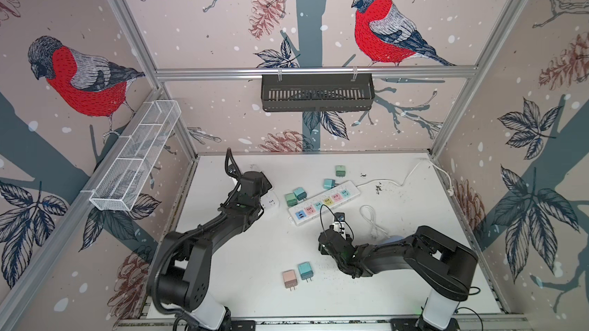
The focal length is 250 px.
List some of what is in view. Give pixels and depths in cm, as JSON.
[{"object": "teal plug adapter by strip", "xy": [328, 184], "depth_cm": 109.0}, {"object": "black wire basket", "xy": [300, 93], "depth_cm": 107.8}, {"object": "white mesh shelf", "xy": [119, 186], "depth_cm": 71.8}, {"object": "teal plug adapter", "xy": [300, 194], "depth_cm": 105.3}, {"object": "pink plug adapter", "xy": [289, 276], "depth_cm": 84.5}, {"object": "teal plug adapter front", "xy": [306, 272], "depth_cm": 84.5}]
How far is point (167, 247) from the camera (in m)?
0.48
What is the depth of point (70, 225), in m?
0.58
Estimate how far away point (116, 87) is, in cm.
79.1
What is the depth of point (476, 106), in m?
0.98
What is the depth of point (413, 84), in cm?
100.7
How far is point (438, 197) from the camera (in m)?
1.07
